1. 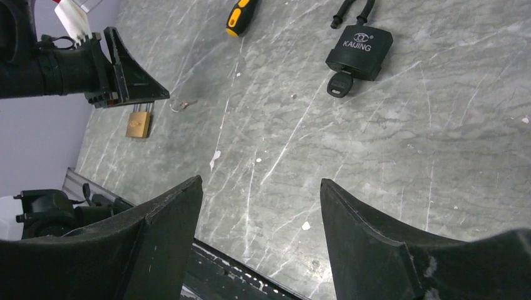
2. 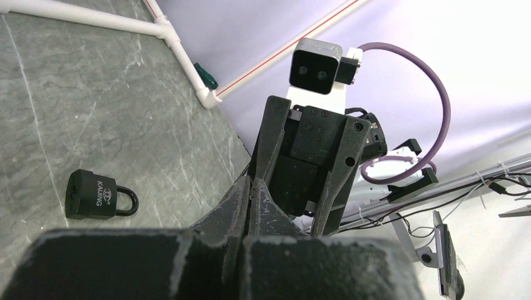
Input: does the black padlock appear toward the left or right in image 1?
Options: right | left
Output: right
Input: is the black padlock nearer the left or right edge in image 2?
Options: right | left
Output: left
